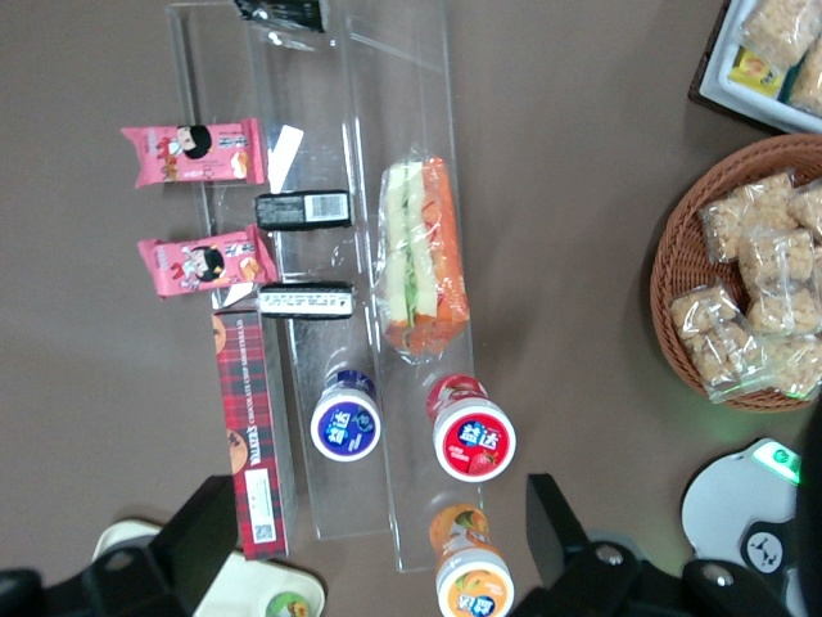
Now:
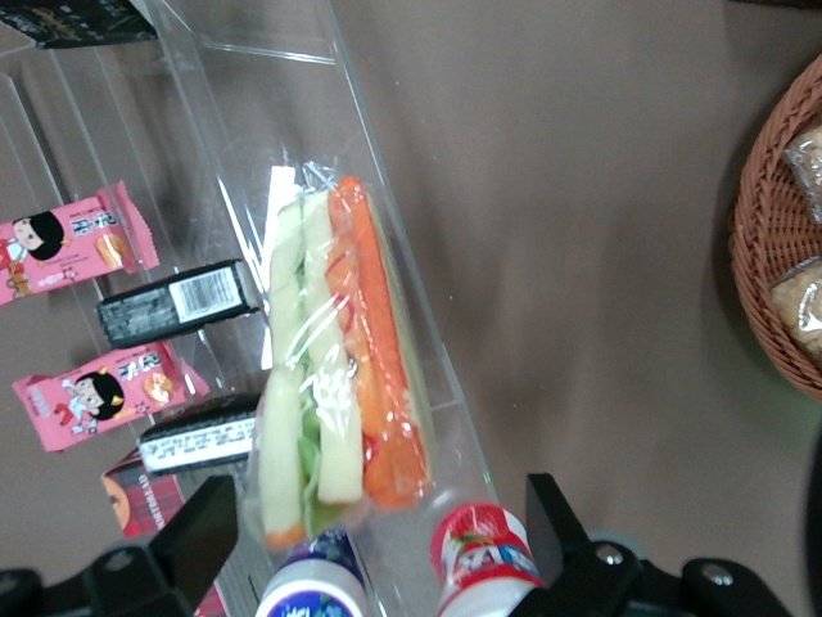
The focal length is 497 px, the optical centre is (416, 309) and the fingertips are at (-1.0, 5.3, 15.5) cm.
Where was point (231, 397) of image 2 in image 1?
[314, 280]
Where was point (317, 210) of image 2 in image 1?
[419, 173]
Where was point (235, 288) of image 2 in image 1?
[346, 208]
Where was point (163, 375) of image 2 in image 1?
[254, 260]
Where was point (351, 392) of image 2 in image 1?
[434, 271]
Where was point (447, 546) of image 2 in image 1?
[443, 391]
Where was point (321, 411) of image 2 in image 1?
[418, 275]
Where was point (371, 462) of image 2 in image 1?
[440, 305]
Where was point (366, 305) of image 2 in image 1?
[444, 232]
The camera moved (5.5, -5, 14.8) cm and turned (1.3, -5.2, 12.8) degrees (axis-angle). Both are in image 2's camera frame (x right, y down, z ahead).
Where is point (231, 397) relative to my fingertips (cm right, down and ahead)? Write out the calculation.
Match in image 1: (314, 280)
Lens distortion: small
With the camera's turn undone = (314, 280) rotated by (-1.3, 5.2, -12.8) degrees = (357, 310)
Shift in x = 357 − 231 = 126 px
Pixels from centre = 357 − 416 = -59 px
Depth = (focal length × move right − pixels from centre × move ahead) ÷ shift = (497 × 5.5 − (-59) × 14.8) ÷ 126 = (2733.5 − (-873.2)) ÷ 126 = 3606.7 ÷ 126 = 28.6 cm
Right of the camera = (x − centre x) × depth ÷ focal length = (231 − 416) × 28.6 ÷ 497 = -10.6 cm
Down from the camera = (y − centre y) × depth ÷ focal length = (397 − 309) × 28.6 ÷ 497 = 5.1 cm
Offset = (right, down, depth) − fingertips = (-10.6, 5.1, 28.6) − (-1.0, 5.3, 15.5) = (-9.6, -0.2, 13.1) cm
Between the fingers? no
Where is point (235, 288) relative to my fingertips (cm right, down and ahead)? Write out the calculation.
Match in image 1: (346, 208)
Lens distortion: small
With the camera's turn undone = (346, 208) rotated by (-1.3, 5.2, -12.8) degrees = (372, 233)
Shift in x = 372 − 235 = 137 px
Pixels from centre = 372 − 416 = -44 px
Depth = (focal length × move right − pixels from centre × move ahead) ÷ shift = (497 × 5.5 − (-44) × 14.8) ÷ 137 = (2733.5 − (-651.2)) ÷ 137 = 3384.7 ÷ 137 = 24.7 cm
Right of the camera = (x − centre x) × depth ÷ focal length = (235 − 416) × 24.7 ÷ 497 = -9.0 cm
Down from the camera = (y − centre y) × depth ÷ focal length = (288 − 309) × 24.7 ÷ 497 = -1.0 cm
Offset = (right, down, depth) − fingertips = (-9.0, -1.0, 24.7) − (-1.0, 5.3, 15.5) = (-8.0, -6.3, 9.2) cm
Between the fingers? no
